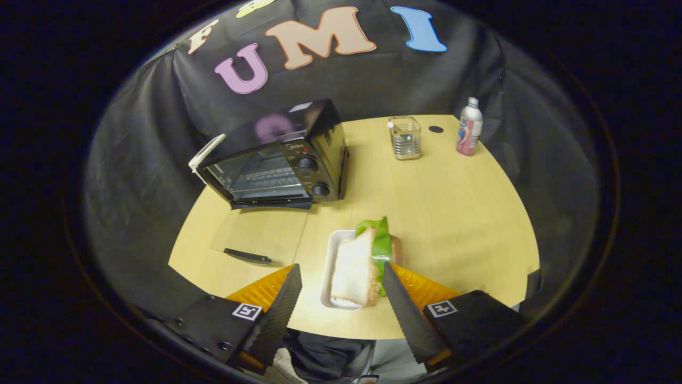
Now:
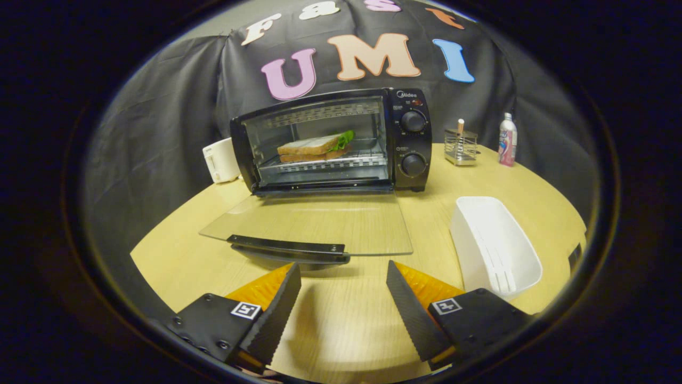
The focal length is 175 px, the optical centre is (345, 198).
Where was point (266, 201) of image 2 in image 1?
[242, 209]
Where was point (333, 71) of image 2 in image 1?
[280, 60]
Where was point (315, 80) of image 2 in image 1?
[266, 72]
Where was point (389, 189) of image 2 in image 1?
[310, 203]
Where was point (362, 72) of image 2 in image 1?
[309, 57]
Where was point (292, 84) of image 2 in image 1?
[247, 79]
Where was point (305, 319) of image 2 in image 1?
hidden
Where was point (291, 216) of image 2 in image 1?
[256, 224]
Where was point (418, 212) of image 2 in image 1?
[327, 223]
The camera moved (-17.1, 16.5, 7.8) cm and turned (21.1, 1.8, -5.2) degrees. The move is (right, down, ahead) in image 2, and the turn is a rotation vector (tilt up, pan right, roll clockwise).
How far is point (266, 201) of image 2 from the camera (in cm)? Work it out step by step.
In image 1: (242, 209)
Lens distortion: too large to triangulate
Depth ≈ 33.9 cm
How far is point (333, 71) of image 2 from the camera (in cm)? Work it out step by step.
In image 1: (280, 60)
Lens distortion: too large to triangulate
Depth ≈ 54.4 cm
